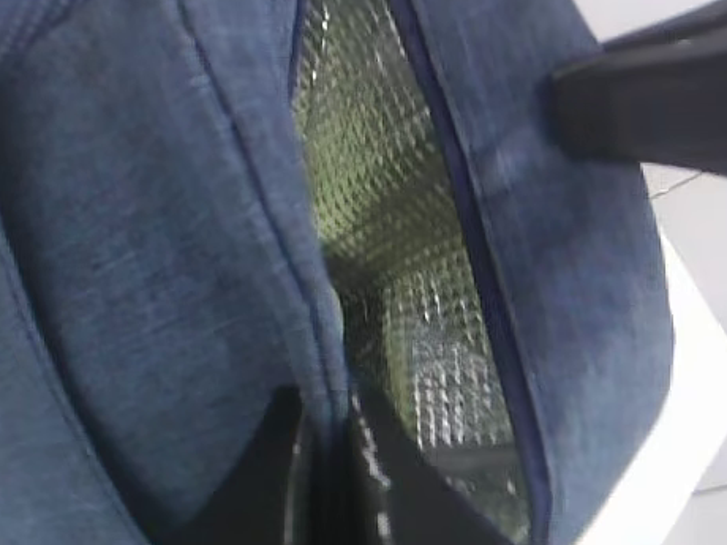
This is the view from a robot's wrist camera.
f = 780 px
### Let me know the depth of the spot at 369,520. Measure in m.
0.086 m

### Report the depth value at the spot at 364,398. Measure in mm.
110 mm

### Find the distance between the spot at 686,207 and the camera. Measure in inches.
34.0 in

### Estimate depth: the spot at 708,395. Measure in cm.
83.6 cm

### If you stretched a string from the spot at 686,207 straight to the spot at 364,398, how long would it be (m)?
0.835 m

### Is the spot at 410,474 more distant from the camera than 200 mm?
No

